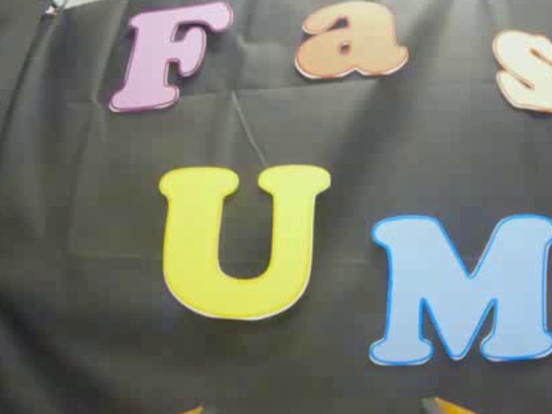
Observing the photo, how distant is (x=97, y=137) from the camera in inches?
36.31

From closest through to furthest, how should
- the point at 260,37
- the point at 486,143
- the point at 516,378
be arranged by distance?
the point at 516,378 → the point at 486,143 → the point at 260,37

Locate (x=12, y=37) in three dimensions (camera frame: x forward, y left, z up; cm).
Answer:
(101.1, 80.4, 57.8)

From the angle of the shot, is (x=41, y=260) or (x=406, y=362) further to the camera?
(x=41, y=260)

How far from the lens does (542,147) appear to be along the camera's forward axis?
0.752 m

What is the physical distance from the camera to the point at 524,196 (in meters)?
0.742

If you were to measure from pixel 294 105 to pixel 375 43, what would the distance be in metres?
0.258

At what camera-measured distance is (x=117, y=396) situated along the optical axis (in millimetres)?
788

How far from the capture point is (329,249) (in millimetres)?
779

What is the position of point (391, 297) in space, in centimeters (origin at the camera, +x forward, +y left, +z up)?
(74.3, -21.1, -18.8)

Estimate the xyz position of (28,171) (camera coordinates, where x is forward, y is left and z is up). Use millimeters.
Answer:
(910, 604, 103)

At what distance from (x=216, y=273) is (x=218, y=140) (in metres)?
0.309

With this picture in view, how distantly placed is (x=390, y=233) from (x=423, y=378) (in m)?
0.329

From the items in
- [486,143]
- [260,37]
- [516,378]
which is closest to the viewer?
[516,378]

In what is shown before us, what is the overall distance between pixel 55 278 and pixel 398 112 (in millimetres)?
836

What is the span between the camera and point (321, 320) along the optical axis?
759 millimetres

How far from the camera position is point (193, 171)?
852 mm

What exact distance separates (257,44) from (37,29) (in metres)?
0.775

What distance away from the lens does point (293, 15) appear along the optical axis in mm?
938

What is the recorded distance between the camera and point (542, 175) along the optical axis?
74.2 cm

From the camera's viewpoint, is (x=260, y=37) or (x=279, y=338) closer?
(x=279, y=338)

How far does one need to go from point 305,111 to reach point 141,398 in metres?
0.764
